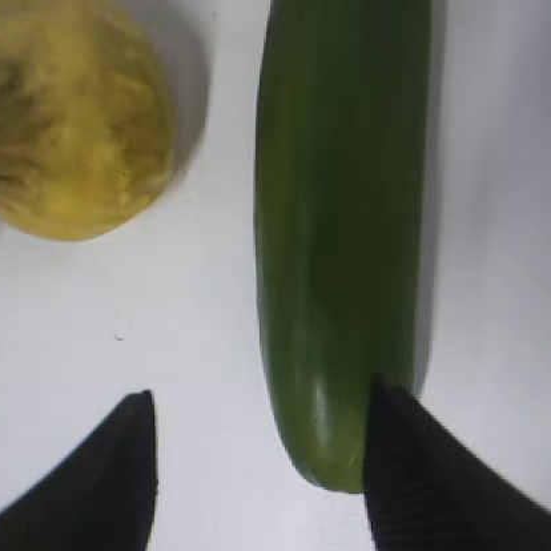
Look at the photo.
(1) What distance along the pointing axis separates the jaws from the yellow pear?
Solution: 7.5 centimeters
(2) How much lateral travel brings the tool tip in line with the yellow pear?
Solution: left 5.5 centimeters
